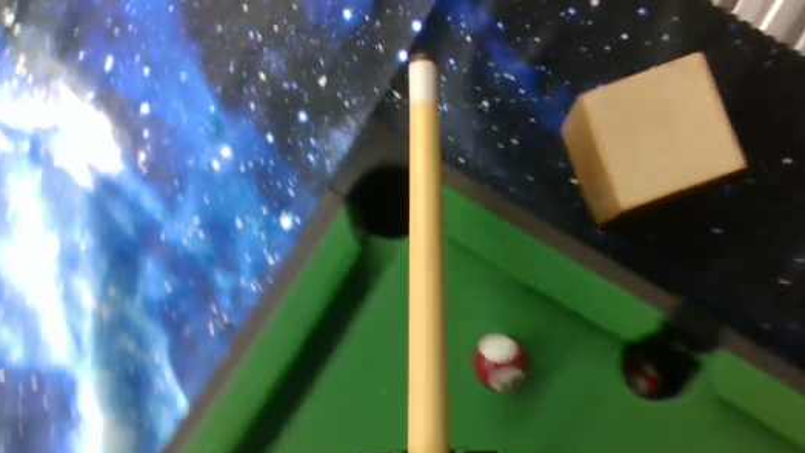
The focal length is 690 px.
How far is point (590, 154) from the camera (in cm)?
33.3
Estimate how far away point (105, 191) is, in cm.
38.0
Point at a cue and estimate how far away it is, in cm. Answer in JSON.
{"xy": [427, 282], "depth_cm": 18.4}
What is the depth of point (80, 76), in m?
0.384
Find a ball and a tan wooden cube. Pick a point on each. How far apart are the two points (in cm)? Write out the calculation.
Ball: at (499, 353), depth ~ 29.5 cm
Tan wooden cube: at (648, 137), depth ~ 31.4 cm
Difference in the image plane ~ 11.7 cm
Depth difference = 31.4 - 29.5 = 1.9 cm
Total distance = sqrt(difference in the image plane**2 + depth difference**2) = sqrt(11.7**2 + 1.9**2) = 11.9 cm
